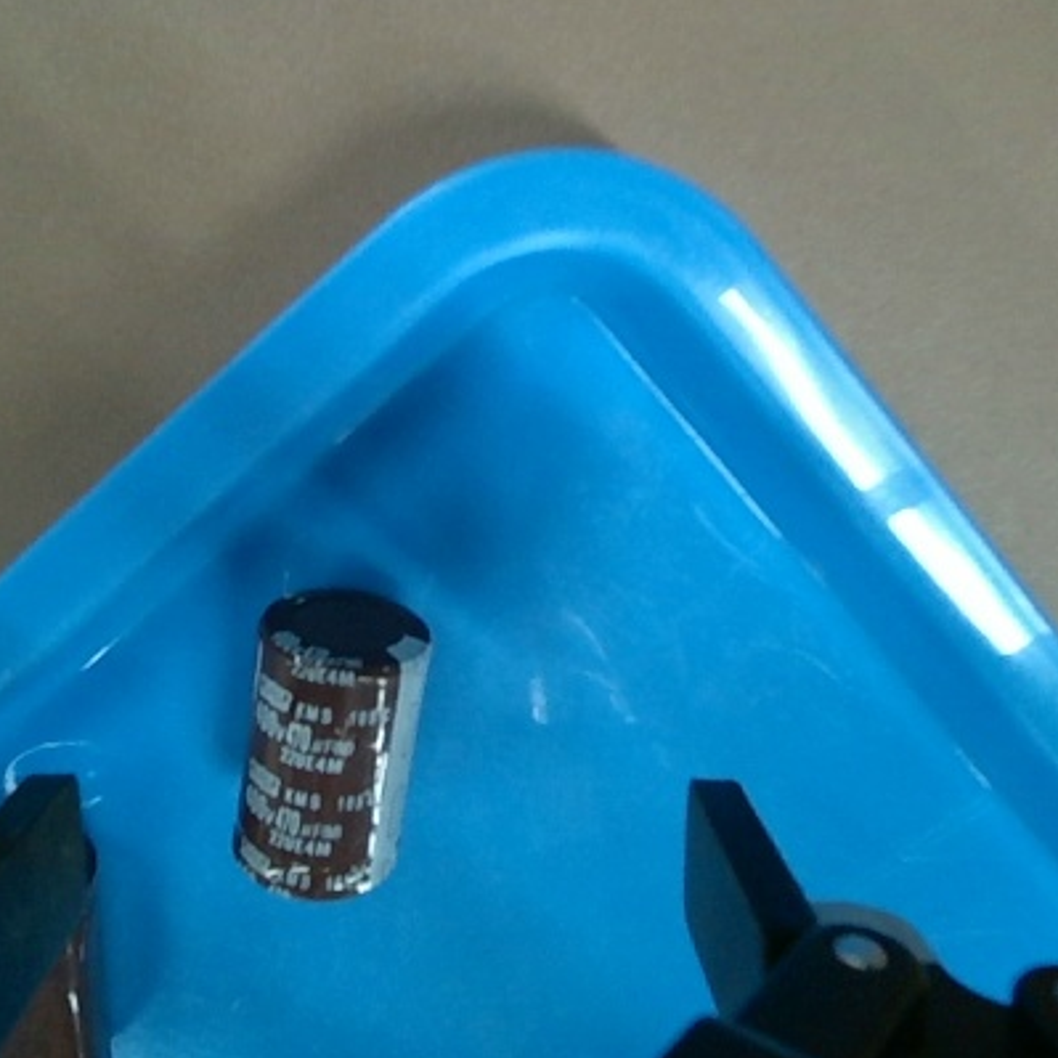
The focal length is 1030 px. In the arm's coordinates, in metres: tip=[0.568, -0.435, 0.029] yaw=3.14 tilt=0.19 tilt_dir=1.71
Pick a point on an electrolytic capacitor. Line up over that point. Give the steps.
Electrolytic capacitor: pixel (327, 743)
Going straight down, the gripper lands at: (385, 809)
Gap right in the image ≈ -0.008 m
Gap up in the image ≈ 0.014 m
Image right, in the arm's axes = (cos(yaw), sin(yaw)) = (cos(3.14), sin(3.14)) = (-1.000, 0.002)
Image up, in the arm's axes = (-sin(yaw), cos(yaw)) = (-0.002, -1.000)
Move = gap right × image right + gap up × image up = -0.008 × (-1.000, 0.002) + 0.014 × (-0.002, -1.000) = (0.008, -0.014) m
New position = tip + move = (0.568, -0.435) + (0.008, -0.014) = (0.576, -0.449) m
Distance to move = √(0.008² + (-0.014)²) = 0.016 m
Lined up before moving (within 0.02 m)? 0.016 < 0.02, so yes
